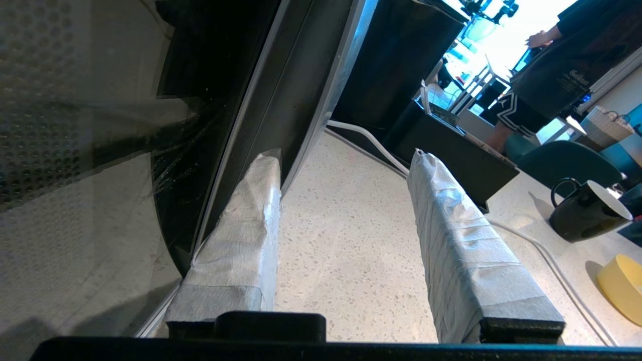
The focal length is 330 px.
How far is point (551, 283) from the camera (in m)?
0.474
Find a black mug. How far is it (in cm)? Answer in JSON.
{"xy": [586, 210], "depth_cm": 56.1}
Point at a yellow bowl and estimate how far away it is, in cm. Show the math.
Location: (622, 285)
Endpoints: (619, 254), (619, 312)
Span in the image = 312 - 254 = 58 px
Real span: about 9.5 cm
Distance from the camera = focal length * real span / span in the image = 330 * 9.5 / 58 = 54.1 cm
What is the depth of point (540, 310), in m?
0.072
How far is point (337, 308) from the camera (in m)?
0.285
